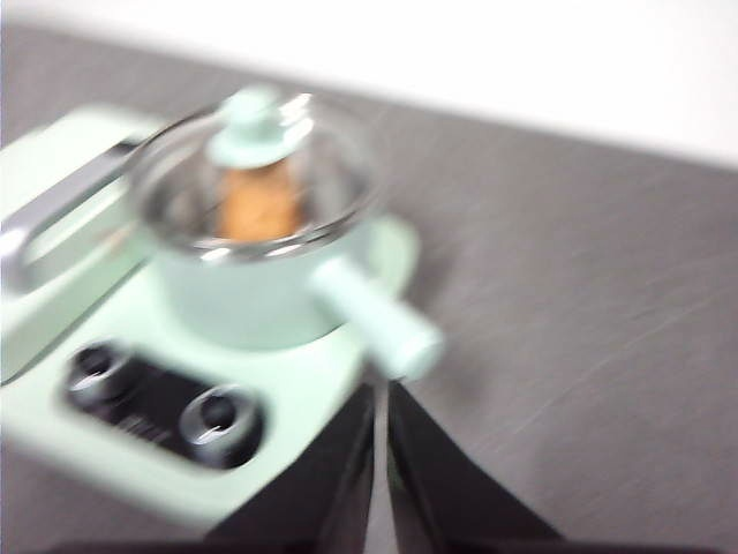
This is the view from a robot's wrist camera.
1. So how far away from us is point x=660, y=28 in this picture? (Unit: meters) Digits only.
0.565
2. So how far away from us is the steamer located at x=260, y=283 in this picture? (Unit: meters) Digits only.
0.296
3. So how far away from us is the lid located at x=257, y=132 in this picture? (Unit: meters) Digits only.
0.309
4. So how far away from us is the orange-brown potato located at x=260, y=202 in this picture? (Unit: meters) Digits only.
0.318
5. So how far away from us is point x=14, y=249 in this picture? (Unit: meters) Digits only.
0.309
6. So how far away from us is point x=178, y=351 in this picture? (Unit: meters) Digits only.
0.338
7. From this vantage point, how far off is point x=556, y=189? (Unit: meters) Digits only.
0.588
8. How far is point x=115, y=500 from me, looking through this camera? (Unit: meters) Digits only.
0.325
